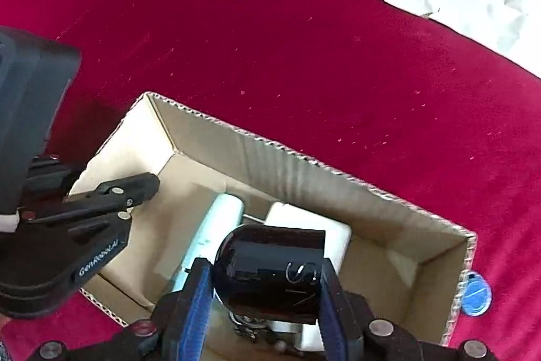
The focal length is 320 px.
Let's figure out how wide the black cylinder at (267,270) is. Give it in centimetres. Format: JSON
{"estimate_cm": 3.8}
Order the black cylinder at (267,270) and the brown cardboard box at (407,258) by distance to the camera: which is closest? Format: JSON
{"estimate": "black cylinder"}
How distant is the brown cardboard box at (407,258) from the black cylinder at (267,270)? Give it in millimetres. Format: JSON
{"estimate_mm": 127}
